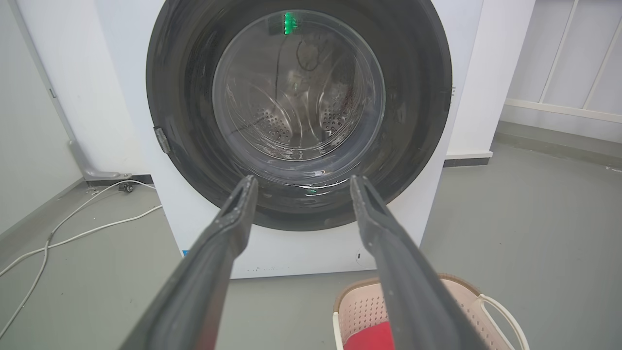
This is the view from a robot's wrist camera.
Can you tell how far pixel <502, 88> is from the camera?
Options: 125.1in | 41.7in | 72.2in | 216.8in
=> 41.7in
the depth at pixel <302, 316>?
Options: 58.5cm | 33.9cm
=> 58.5cm
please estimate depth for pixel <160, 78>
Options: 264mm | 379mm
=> 379mm
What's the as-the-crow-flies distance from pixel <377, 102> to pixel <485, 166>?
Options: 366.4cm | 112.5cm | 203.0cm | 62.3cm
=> 112.5cm
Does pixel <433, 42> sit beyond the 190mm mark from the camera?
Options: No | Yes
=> Yes
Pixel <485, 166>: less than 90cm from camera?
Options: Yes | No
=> No
